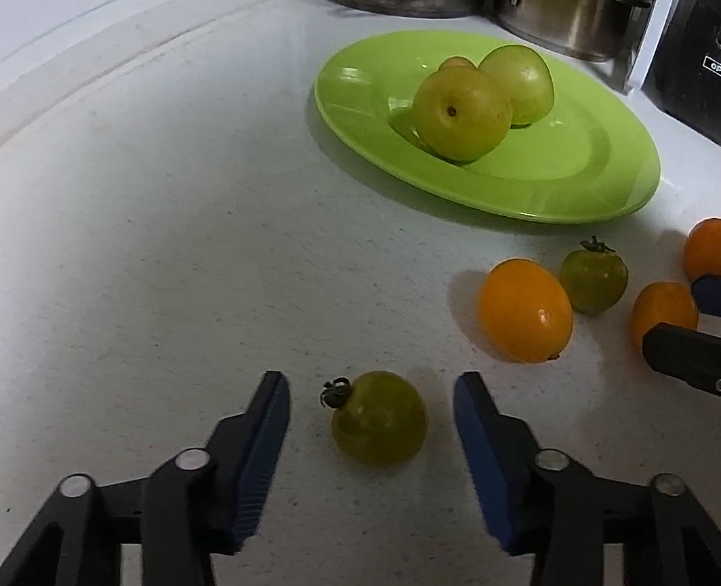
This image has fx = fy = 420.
I need to know if the green tomato at x=380, y=419 is closer than 10 inches to the camera.
Options: No | Yes
Yes
What's the distance from my viewpoint to the spot at x=284, y=196?
Options: 7.5 inches | 4.4 inches
7.5 inches
Between the green tomato at x=380, y=419 and the spot at x=284, y=196, how far is it?
Options: 9.1 inches | 4.8 inches
4.8 inches
